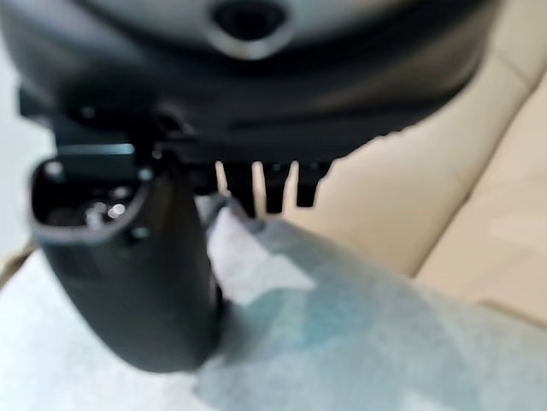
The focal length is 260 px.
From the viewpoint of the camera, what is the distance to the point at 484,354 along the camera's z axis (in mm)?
129

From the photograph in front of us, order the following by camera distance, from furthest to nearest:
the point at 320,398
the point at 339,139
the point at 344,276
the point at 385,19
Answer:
the point at 344,276, the point at 320,398, the point at 339,139, the point at 385,19

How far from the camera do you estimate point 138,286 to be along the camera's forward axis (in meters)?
0.069

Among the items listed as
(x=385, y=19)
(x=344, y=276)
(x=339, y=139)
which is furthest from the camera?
(x=344, y=276)

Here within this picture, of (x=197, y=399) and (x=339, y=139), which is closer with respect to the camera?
(x=339, y=139)

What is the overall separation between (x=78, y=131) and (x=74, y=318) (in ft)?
0.456

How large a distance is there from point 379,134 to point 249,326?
0.358 feet

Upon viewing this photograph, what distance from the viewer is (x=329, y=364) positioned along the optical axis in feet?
0.398

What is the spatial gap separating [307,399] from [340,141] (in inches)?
4.43

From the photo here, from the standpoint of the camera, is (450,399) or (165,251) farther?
(450,399)

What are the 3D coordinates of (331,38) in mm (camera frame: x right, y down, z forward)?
(10, -30, 43)

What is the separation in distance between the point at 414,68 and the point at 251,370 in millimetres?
131

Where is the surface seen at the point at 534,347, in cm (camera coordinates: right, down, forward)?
(13.2, 6.7, 12.7)

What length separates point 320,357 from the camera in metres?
0.123

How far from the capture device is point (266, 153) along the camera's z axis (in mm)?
75

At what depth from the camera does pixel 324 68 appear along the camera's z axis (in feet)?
0.153

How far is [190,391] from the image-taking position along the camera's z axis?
0.122 m

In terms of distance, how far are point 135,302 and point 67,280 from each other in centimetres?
1.7

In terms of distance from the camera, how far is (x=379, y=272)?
145 mm

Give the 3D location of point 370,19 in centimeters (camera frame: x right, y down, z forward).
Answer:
(1.6, -3.1, 4.2)

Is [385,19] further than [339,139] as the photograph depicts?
No

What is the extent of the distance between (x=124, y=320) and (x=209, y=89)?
7.0 cm

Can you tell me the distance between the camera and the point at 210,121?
5.6 cm
